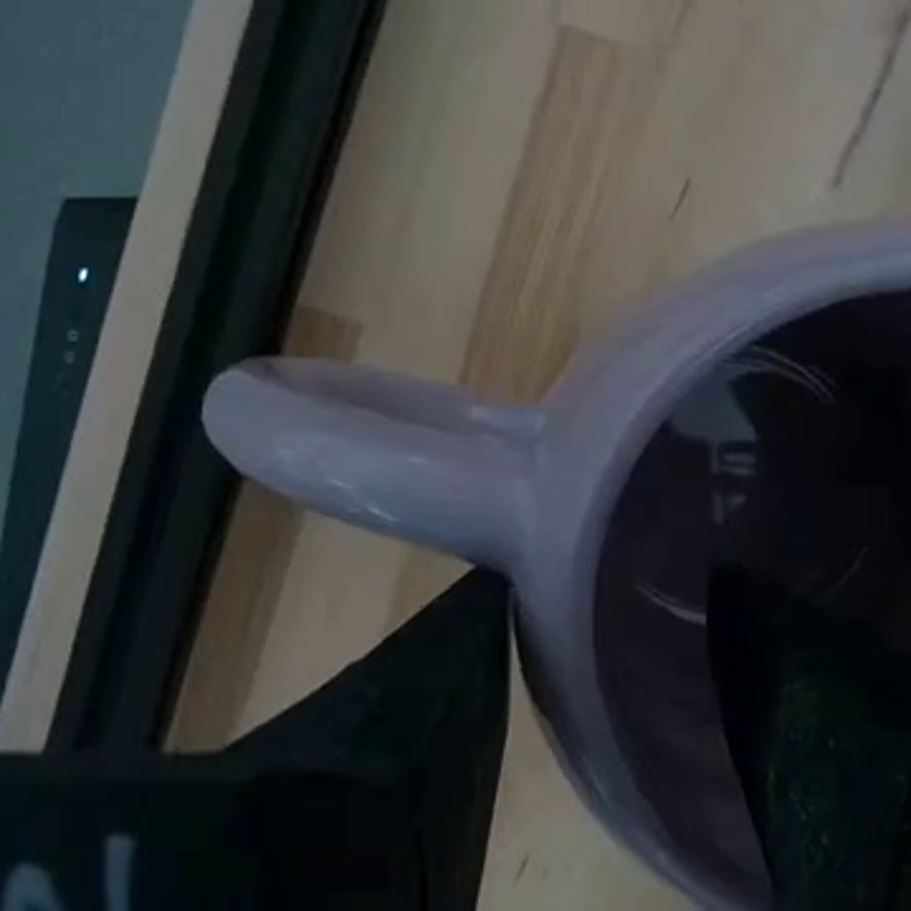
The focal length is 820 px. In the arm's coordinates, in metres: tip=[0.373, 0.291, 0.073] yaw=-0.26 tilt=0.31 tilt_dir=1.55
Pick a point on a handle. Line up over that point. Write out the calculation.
Handle: at (355, 444)
Where the gripper would land: (625, 605)
Error right in the picture ≈ -0.035 m
Error up in the picture ≈ 0.022 m
Picture right, in the arm's axes = (cos(yaw), sin(yaw)) = (cos(-0.26), sin(-0.26)) = (0.966, -0.257)
Picture up, in the arm's axes = (-sin(yaw), cos(yaw)) = (0.257, 0.966)
Move = error right · picture right + error up · picture up = -0.035 · (0.966, -0.257) + 0.022 · (0.257, 0.966) = (-0.028, 0.030) m
New position = tip + move = (0.373, 0.291) + (-0.028, 0.030) = (0.345, 0.321) m
Length of the move = √((-0.028)² + 0.030²) = 0.041 m
Lined up to begin with (within 0.02 m)? 0.041 ≥ 0.02, so no
